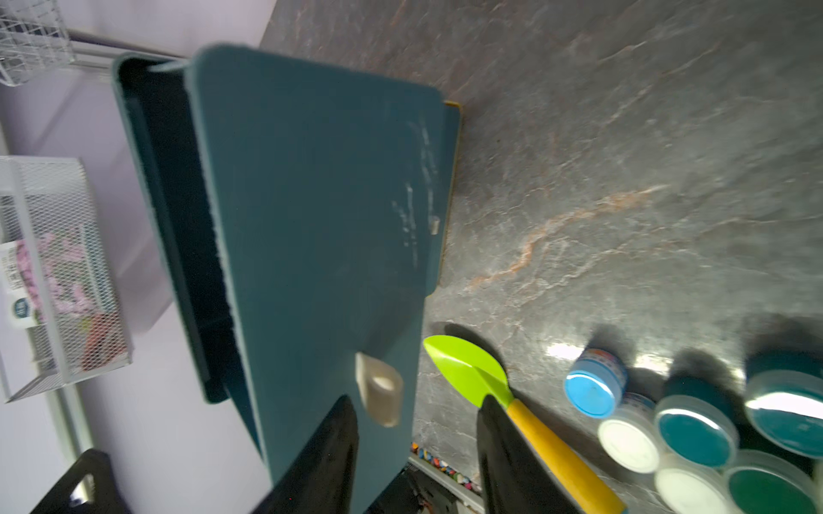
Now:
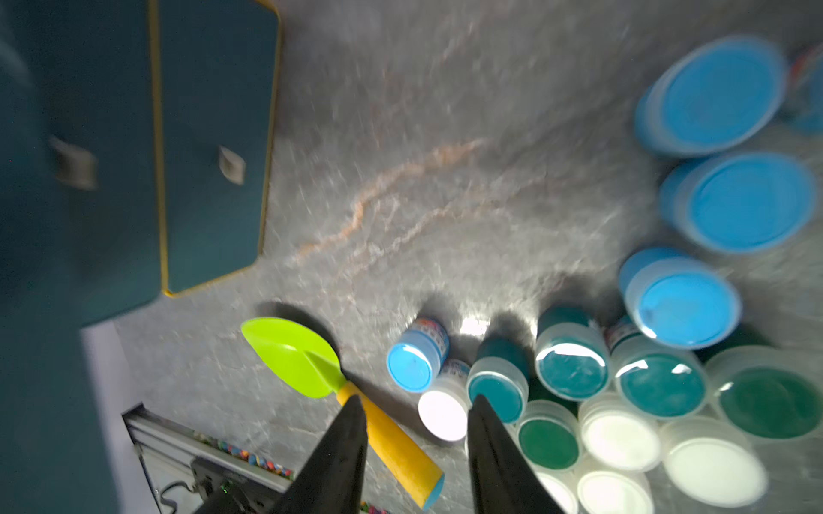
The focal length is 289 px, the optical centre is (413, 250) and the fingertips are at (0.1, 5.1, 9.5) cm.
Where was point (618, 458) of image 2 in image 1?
out of view
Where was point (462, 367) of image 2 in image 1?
[644, 401]
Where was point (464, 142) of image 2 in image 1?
[640, 190]
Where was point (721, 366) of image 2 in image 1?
out of view
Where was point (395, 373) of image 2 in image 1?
[574, 398]
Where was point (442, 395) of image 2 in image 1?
[626, 427]
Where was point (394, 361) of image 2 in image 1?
[572, 386]
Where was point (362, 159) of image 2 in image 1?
[531, 208]
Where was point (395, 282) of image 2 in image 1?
[564, 313]
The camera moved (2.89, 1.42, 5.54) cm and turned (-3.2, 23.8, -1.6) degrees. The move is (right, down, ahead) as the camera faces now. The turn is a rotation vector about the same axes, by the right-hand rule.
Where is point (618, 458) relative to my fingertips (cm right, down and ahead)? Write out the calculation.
In image 1: out of view, so can't triangulate
Depth by eye: about 14.1 cm
Right of the camera: about 10.0 cm
Down from the camera: about 9.5 cm
Offset = (right, down, depth) - fingertips = (10.0, 9.5, 14.1) - (0.1, 5.1, 9.5) = (9.9, 4.4, 4.6) cm
Between the fingers? no
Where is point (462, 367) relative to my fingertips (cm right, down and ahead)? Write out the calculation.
In image 1: (644, 401)
Lens distortion: small
With the camera's turn undone = (644, 401) rotated by (3.2, -23.8, 1.6) degrees = (484, 359)
Shift in x = 484 - 462 = 22 px
Pixels from centre = 484 - 413 = 71 px
Depth = (focal length * move right - pixels from centre * move ahead) / shift = (289 * 2.89 - 71 * 5.54) / 22 = (835.21 - 393.34) / 22 = 441.87 / 22 = 20.1 cm
Right of the camera: about 3.4 cm
Down from the camera: about 7.6 cm
Offset = (right, down, depth) - fingertips = (3.4, 7.6, 20.1) - (0.1, 5.1, 9.5) = (3.3, 2.5, 10.6) cm
Between the fingers? no
